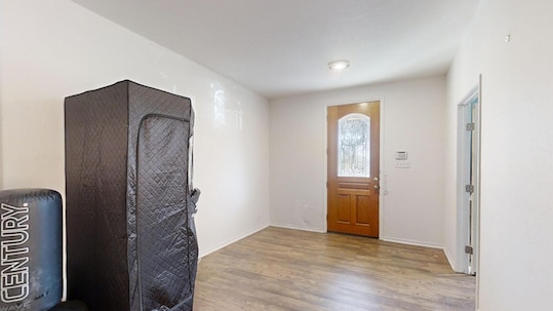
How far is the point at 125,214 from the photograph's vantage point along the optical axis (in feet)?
5.38

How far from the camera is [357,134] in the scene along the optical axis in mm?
4421

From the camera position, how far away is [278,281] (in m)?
2.71

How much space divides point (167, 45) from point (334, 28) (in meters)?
1.78

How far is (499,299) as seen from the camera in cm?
163

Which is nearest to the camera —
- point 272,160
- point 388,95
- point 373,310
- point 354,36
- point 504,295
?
point 504,295

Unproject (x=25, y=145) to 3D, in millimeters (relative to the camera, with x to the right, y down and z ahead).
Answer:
(-1779, -69, 1821)

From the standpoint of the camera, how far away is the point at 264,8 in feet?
7.07

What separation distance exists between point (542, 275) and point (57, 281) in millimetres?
2478

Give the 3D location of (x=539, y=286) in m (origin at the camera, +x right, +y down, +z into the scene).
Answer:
(1.21, 0.61, 1.17)

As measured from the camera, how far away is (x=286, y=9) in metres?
2.17

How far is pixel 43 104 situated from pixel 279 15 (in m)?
1.96

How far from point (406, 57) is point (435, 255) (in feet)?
8.52

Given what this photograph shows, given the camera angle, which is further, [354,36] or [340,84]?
[340,84]

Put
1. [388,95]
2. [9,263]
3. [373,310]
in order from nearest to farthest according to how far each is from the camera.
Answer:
[9,263]
[373,310]
[388,95]

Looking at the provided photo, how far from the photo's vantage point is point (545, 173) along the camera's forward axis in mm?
1154

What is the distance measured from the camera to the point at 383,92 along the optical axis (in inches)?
165

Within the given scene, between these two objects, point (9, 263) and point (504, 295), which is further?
point (504, 295)

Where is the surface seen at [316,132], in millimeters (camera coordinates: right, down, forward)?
(723, -401, 4728)

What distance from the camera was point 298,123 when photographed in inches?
193

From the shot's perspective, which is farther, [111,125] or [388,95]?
[388,95]

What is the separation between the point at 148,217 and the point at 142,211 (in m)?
0.06

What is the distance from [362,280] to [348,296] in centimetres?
39
